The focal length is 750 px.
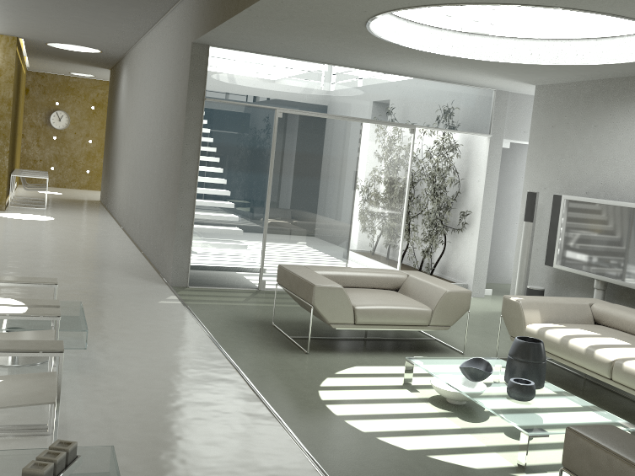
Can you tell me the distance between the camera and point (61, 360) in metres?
3.15

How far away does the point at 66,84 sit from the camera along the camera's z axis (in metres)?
21.8

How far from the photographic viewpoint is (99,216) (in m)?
15.1

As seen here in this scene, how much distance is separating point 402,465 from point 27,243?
8060mm

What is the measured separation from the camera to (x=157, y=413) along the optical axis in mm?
4404

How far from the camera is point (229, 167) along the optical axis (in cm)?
844

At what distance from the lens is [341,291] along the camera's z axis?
609 centimetres

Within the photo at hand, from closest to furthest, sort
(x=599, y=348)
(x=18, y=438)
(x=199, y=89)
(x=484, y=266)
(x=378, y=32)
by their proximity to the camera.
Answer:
(x=18, y=438), (x=599, y=348), (x=378, y=32), (x=199, y=89), (x=484, y=266)

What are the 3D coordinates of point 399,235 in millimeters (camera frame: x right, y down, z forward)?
(1012, -32, 9234)

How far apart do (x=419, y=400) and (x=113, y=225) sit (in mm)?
9865

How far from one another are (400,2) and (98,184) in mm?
18793

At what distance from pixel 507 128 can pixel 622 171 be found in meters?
2.50

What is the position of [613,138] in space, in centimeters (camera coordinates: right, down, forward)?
(298, -100, 745)

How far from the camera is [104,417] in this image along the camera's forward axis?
14.0ft

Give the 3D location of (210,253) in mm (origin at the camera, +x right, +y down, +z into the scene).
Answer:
(-1213, 171, 8498)

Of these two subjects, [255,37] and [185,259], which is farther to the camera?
[185,259]

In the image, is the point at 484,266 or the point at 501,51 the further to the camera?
the point at 484,266

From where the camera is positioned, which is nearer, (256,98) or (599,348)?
(599,348)

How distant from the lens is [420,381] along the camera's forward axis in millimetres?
5613

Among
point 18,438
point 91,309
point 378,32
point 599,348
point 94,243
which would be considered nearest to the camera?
point 18,438

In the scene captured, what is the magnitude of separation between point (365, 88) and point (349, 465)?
579 cm

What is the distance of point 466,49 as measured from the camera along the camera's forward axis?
7.16 m

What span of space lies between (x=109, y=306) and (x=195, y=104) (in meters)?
2.48
